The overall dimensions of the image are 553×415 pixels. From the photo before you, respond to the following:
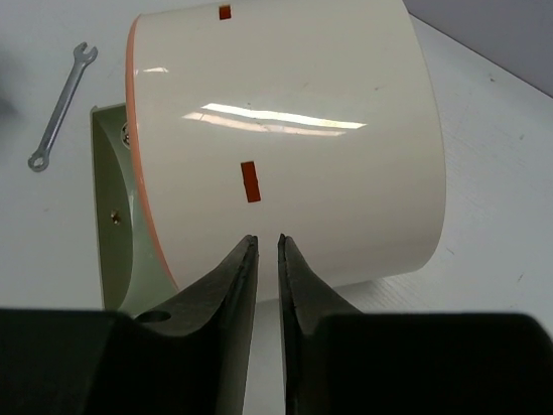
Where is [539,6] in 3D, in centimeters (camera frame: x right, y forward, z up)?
(26.6, 38.7, 20.4)

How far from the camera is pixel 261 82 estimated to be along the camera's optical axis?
216mm

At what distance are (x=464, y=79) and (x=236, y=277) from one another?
482 mm

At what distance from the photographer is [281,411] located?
39.8 cm

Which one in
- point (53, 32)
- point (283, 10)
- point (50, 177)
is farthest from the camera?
point (53, 32)

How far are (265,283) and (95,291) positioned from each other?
286 millimetres

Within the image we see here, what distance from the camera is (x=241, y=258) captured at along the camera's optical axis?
0.120m

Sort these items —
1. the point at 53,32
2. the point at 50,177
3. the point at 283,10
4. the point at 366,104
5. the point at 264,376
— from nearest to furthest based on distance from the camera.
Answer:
the point at 366,104 < the point at 283,10 < the point at 264,376 < the point at 50,177 < the point at 53,32

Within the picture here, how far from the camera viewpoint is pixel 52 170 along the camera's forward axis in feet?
1.638

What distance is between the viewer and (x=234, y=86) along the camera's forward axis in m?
0.217

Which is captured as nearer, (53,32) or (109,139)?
(109,139)

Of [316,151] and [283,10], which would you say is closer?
[316,151]

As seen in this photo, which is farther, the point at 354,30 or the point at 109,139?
the point at 109,139

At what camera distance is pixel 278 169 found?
0.213m

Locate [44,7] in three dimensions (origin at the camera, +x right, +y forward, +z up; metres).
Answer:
(-0.339, 0.574, 0.293)

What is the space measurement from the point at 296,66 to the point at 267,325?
290 millimetres

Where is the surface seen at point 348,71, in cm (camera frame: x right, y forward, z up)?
(4.0, 21.5, 7.5)

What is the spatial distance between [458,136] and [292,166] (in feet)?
1.074

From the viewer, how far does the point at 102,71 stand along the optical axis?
0.534 meters

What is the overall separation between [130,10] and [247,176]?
473mm

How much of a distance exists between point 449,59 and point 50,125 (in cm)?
52.2

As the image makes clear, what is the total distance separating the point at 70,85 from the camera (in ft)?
1.747

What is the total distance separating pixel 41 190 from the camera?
0.493m
